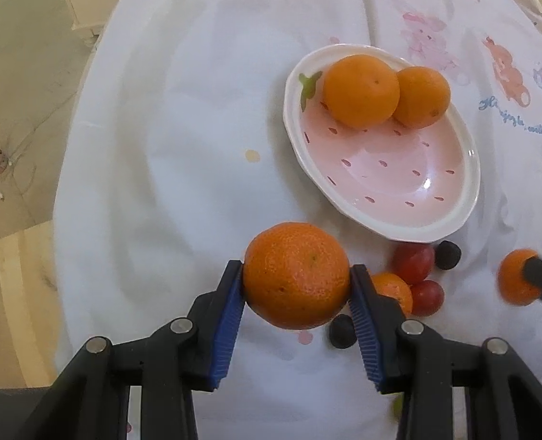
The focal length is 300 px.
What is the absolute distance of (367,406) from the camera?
0.172m

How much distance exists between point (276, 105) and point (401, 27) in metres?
0.230

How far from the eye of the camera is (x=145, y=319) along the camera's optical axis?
6.37 inches

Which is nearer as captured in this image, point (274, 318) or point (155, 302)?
point (274, 318)

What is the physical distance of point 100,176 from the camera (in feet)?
0.644

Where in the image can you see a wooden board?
(26, 272)

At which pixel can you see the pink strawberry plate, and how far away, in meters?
(294, 119), 0.206 meters

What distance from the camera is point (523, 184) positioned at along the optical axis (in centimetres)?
25.5

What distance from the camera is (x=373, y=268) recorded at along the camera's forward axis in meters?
0.209

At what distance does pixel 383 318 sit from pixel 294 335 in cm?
11.1

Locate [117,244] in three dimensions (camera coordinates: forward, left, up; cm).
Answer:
(17.9, 10.3, -1.8)

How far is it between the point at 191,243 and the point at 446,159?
0.242 meters

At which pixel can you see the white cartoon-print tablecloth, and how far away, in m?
(208,138), 0.183 m

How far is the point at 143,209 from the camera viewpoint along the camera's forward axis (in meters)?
0.170

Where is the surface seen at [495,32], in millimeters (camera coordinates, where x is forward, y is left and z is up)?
(333, -401, 334)

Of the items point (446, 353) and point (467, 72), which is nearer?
point (446, 353)

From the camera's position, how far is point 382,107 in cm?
20.1

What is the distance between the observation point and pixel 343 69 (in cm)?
20.0

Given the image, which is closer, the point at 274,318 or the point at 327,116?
the point at 274,318

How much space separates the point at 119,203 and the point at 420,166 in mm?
253
